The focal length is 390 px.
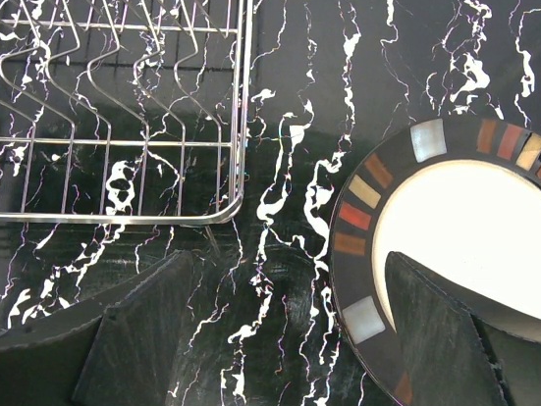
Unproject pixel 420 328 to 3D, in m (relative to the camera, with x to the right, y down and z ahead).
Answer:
(0.043, 0.036, 0.108)

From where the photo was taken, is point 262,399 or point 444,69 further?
point 444,69

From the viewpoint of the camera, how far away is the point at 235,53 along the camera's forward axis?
369 mm

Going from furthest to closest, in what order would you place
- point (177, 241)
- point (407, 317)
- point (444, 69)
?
point (444, 69), point (177, 241), point (407, 317)

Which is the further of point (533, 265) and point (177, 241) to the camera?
point (177, 241)

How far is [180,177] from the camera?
0.336 metres

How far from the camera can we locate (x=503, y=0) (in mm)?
390

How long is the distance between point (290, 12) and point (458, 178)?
0.233 meters

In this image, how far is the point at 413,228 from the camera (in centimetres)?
27.1

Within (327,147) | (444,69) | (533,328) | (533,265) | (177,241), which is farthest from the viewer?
(444,69)

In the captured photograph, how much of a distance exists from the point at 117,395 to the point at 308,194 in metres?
0.260

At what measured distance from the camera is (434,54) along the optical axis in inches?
14.63

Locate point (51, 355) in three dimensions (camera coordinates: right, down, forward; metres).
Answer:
(-0.037, 0.026, 0.065)

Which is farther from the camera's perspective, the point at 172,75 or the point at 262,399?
the point at 172,75

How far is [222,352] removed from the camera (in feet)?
0.982

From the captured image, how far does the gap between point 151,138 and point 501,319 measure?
1.047ft

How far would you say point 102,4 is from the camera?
382mm

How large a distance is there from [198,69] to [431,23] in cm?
23.7

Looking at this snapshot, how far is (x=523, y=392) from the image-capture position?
59 millimetres

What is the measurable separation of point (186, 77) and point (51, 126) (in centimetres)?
12.5

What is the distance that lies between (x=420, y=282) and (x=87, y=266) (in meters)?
0.284

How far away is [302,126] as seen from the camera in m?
0.350

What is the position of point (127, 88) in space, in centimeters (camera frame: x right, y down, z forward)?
(-13.0, -10.4, 35.8)
